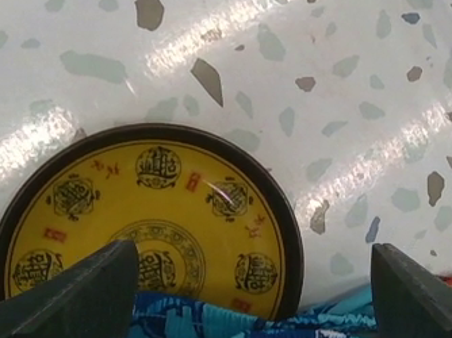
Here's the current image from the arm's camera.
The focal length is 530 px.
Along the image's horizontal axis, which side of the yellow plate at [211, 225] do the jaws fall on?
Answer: right
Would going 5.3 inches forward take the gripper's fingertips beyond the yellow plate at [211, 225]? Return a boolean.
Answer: true
